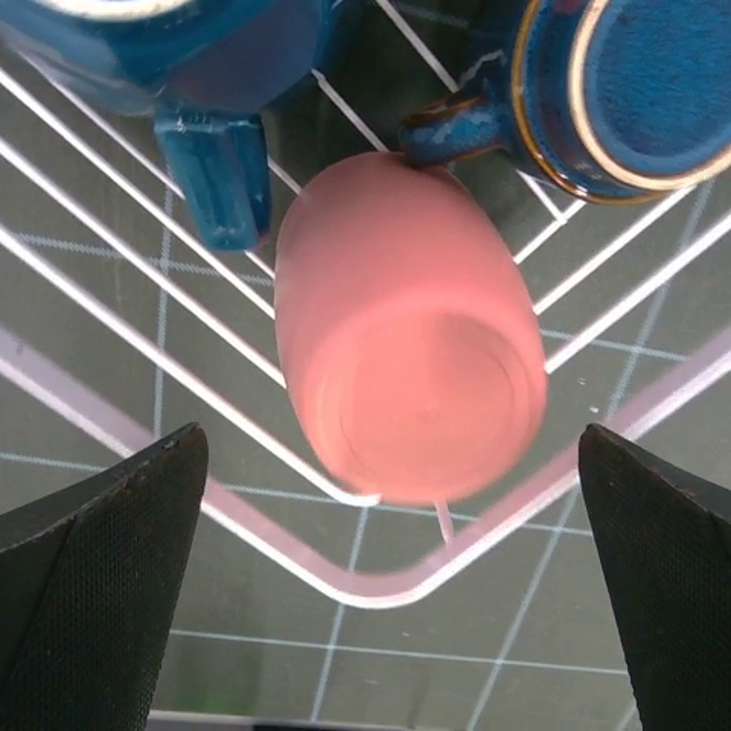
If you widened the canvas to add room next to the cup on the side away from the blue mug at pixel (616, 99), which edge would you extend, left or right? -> left
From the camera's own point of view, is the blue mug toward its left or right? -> right
